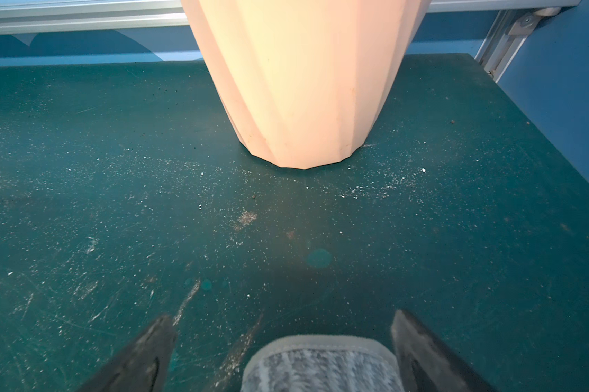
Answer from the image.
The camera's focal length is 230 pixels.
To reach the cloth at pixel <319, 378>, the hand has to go right.
